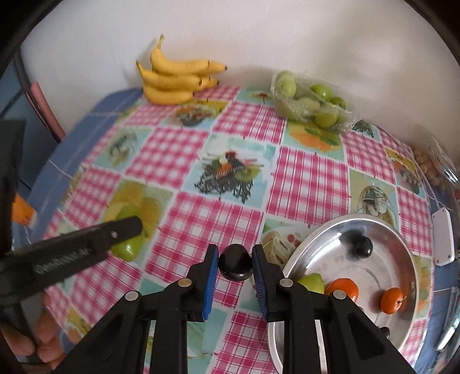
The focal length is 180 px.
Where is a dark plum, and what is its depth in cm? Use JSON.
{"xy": [236, 266], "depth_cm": 11.6}
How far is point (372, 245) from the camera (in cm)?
16.9
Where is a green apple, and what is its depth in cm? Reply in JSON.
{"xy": [312, 282], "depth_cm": 15.0}
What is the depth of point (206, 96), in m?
0.365
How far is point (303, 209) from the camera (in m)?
0.221
